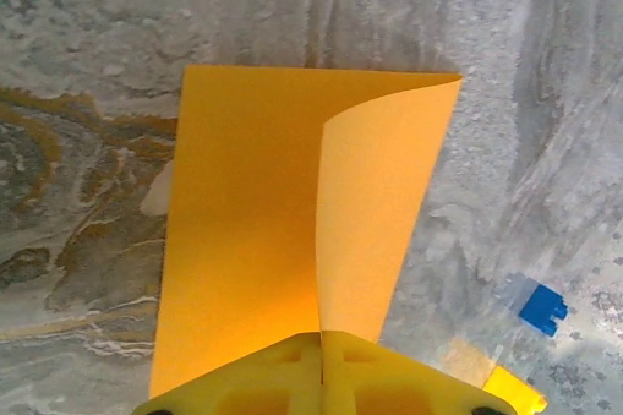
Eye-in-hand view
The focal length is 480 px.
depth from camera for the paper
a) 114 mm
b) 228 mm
a
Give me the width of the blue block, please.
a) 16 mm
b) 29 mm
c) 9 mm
b
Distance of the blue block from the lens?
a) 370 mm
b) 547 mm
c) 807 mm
a
